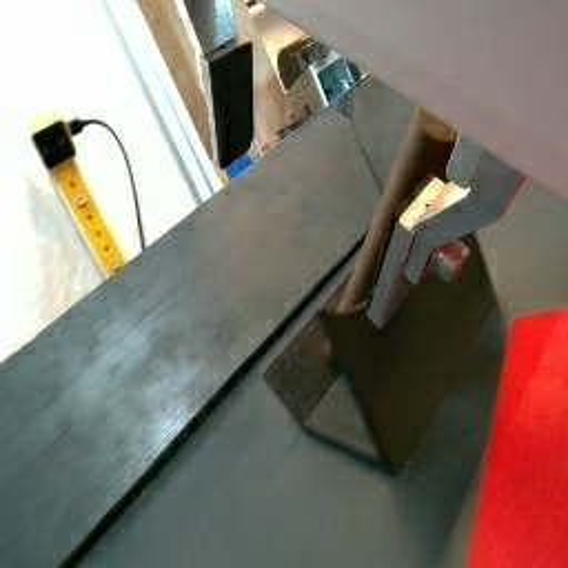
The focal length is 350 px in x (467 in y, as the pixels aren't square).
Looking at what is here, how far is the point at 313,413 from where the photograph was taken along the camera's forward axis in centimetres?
23.8

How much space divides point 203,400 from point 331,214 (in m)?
0.263

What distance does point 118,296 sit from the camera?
1.395ft

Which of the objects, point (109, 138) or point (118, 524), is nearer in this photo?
point (118, 524)

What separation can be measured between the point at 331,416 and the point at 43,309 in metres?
0.461

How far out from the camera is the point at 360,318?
165 millimetres

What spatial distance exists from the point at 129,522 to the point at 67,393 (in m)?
0.135

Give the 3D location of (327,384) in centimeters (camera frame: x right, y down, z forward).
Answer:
(3.6, 5.3, 24.9)

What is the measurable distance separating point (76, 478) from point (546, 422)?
36.3cm

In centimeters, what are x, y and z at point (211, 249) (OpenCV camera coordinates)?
(-8.7, -3.7, 46.1)

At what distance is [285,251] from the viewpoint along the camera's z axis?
0.457 metres

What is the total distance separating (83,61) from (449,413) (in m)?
0.605

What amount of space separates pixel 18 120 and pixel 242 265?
14.41 inches

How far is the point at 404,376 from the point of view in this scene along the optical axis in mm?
178

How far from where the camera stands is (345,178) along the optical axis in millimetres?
533

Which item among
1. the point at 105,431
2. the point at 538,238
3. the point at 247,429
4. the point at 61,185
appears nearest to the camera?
the point at 538,238

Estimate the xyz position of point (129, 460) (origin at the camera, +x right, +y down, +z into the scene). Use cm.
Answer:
(-14.1, 12.4, 32.9)

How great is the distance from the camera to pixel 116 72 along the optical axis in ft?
1.786

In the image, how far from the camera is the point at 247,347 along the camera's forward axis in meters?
0.386

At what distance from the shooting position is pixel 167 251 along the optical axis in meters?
0.459

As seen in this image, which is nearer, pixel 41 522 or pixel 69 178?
pixel 41 522

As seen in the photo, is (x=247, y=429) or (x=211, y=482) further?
(x=247, y=429)

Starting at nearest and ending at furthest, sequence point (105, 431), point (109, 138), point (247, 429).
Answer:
point (247, 429) < point (105, 431) < point (109, 138)
